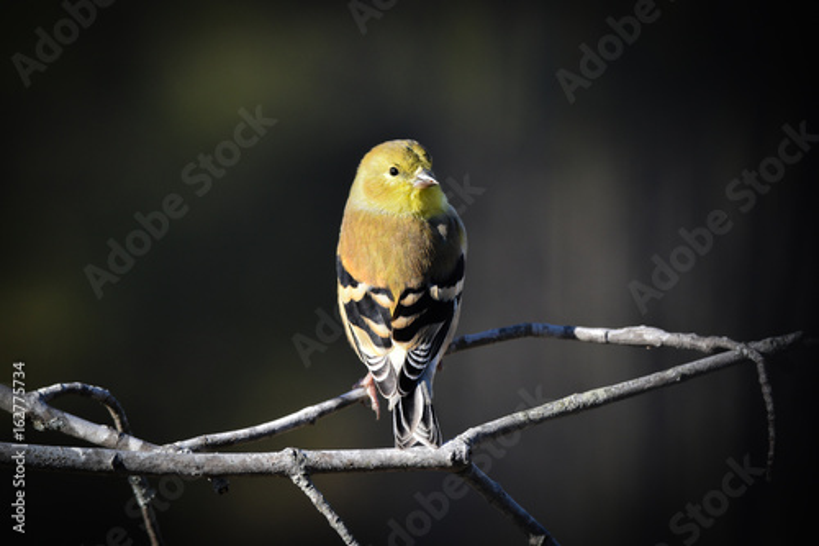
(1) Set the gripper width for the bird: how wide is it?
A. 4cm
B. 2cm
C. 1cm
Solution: A. 4cm
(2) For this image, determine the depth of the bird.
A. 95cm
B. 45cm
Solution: B. 45cm
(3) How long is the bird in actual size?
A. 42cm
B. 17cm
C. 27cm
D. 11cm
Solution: D. 11cm
